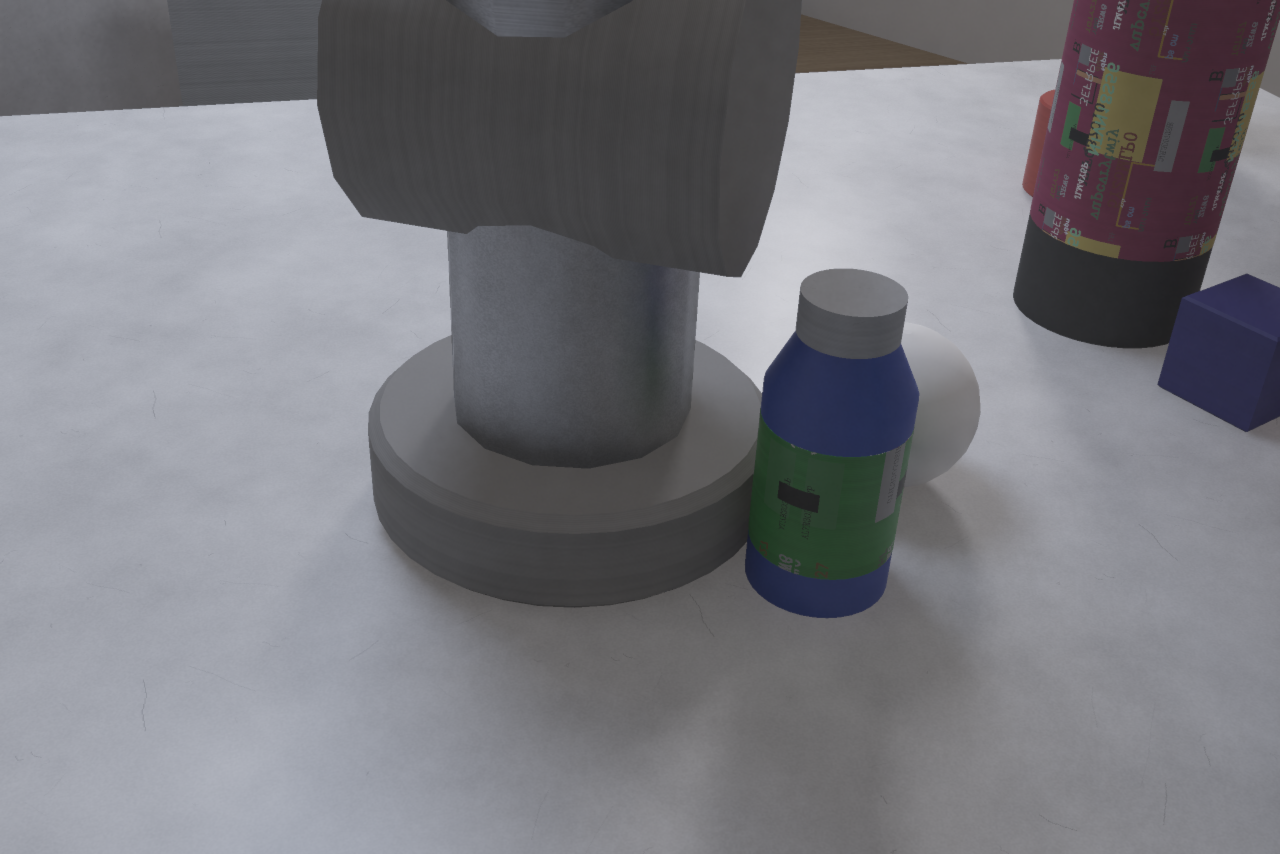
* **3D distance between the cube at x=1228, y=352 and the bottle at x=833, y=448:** 213 millimetres.
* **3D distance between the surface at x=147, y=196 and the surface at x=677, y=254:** 393 millimetres.
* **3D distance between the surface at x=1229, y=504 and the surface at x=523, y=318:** 260 millimetres.
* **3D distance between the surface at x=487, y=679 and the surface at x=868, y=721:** 107 millimetres.
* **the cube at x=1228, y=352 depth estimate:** 502 millimetres.
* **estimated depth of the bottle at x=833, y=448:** 374 millimetres.
